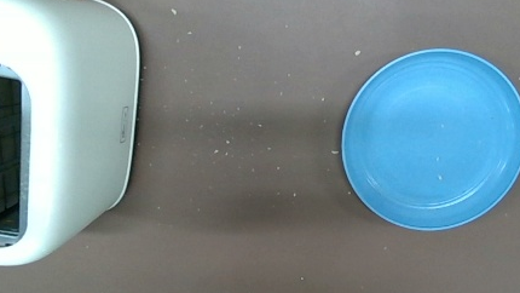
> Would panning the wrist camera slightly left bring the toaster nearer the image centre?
yes
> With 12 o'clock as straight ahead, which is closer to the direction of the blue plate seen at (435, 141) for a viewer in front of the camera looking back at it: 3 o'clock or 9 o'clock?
9 o'clock
